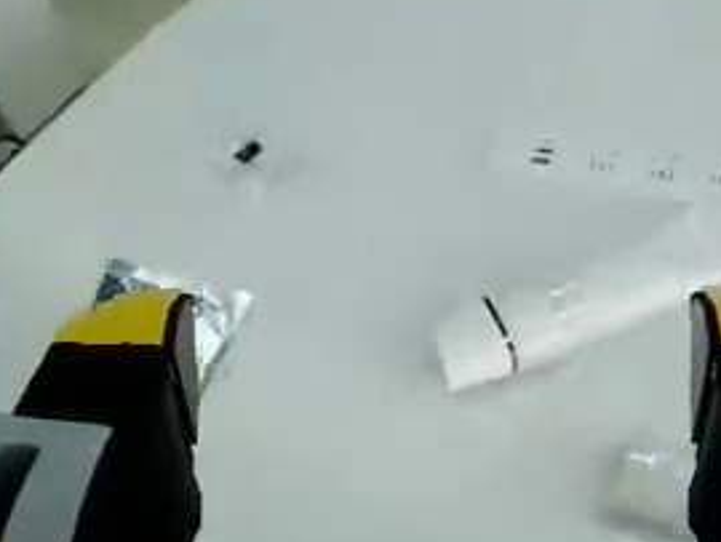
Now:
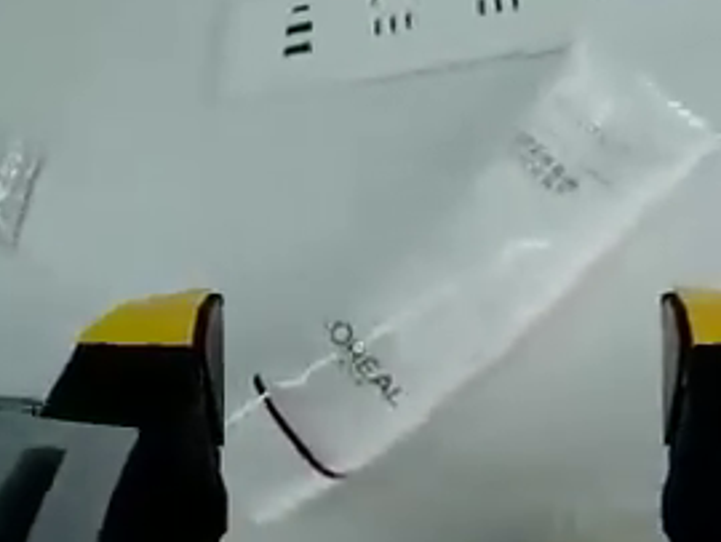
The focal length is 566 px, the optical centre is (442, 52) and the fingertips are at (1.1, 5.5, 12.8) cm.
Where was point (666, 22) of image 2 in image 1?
out of view
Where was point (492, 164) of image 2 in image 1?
[634, 247]
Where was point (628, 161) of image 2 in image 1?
[706, 264]
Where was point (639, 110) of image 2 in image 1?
[718, 243]
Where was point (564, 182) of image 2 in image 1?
[670, 262]
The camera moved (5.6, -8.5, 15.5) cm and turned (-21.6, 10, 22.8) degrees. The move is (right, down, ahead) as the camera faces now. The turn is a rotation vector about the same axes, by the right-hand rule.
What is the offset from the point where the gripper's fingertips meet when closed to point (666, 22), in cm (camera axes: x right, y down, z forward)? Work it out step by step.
In image 1: out of view, so can't triangulate
Depth by eye ≈ 19.3 cm
Right of the camera ≈ 8.1 cm
Down from the camera ≈ -1.1 cm
From the fingertips = (right, down, depth) − fingertips = (8.1, -1.1, 19.3) − (1.1, 5.5, 12.8) = (7.0, -6.6, 6.5) cm
Would the fingertips close on that exact spot? no
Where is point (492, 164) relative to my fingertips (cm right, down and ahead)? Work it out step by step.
In image 1: (634, 247)
Lens distortion: too large to triangulate
Depth by eye ≈ 18.6 cm
Right of the camera = (x − centre x) × depth ÷ focal length = (492 − 442) × 18.6 ÷ 566 = 1.6 cm
Down from the camera = (y − centre y) × depth ÷ focal length = (164 − 52) × 18.6 ÷ 566 = 3.7 cm
From the fingertips = (right, down, depth) − fingertips = (1.6, 3.7, 18.6) − (1.1, 5.5, 12.8) = (0.5, -1.8, 5.8) cm
Would the fingertips close on that exact spot? no
